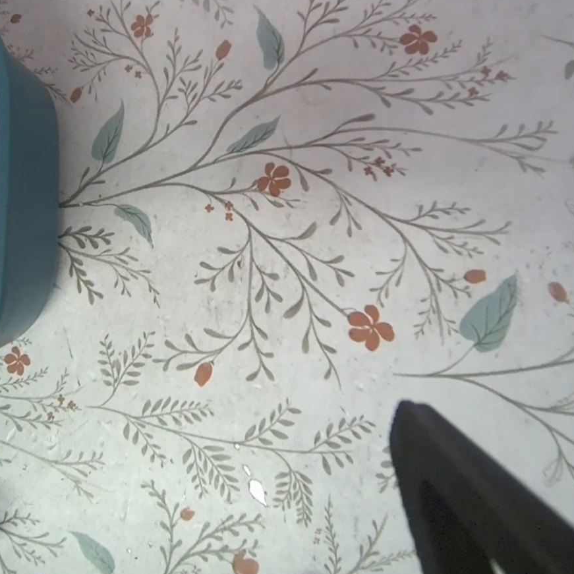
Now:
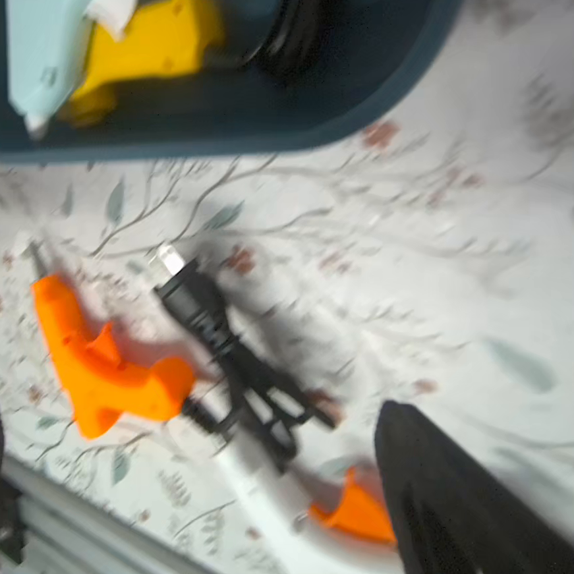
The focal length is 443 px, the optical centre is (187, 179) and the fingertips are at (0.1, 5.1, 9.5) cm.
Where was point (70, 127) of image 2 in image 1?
out of view
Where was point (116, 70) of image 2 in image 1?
out of view
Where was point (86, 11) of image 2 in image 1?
out of view
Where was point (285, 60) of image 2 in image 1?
out of view
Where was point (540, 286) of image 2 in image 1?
[107, 489]
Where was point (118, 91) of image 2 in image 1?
out of view
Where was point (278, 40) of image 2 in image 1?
out of view
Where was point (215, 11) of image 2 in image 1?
out of view
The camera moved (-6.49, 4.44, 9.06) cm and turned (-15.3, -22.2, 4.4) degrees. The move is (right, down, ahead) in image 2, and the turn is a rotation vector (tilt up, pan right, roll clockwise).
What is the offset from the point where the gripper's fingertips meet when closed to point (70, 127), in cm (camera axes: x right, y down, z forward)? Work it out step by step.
Match in image 1: out of view, so can't triangulate
Depth ≈ 24.1 cm
Right of the camera = (x - centre x) * depth / focal length = (70 - 187) * 24.1 / 443 = -6.4 cm
Down from the camera = (y - centre y) * depth / focal length = (127 - 179) * 24.1 / 443 = -2.8 cm
From the fingertips = (right, down, depth) - fingertips = (-6.4, -2.8, 24.1) - (0.1, 5.1, 9.5) = (-6.5, -7.9, 14.6) cm
Between the fingers? no
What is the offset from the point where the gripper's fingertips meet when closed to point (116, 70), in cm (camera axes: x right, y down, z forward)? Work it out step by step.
Match in image 1: out of view, so can't triangulate
Depth ≈ 21.7 cm
Right of the camera ≈ -3.5 cm
Down from the camera ≈ -5.0 cm
From the fingertips = (right, down, depth) - fingertips = (-3.5, -5.0, 21.7) - (0.1, 5.1, 9.5) = (-3.6, -10.1, 12.2) cm
Between the fingers? no
